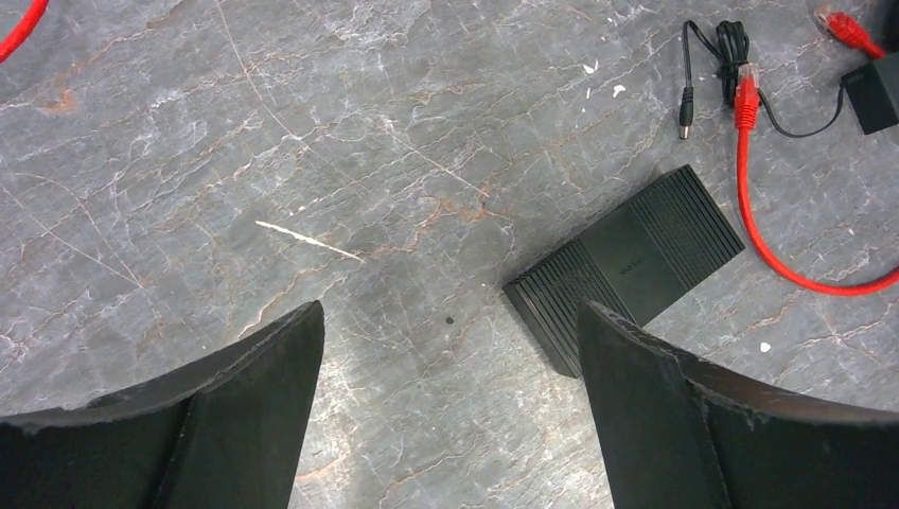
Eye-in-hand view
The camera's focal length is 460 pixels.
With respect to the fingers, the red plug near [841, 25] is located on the right.
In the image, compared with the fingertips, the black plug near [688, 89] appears higher.
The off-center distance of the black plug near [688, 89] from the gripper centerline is 0.155 meters to the right.
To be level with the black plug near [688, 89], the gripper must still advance 0.194 meters.
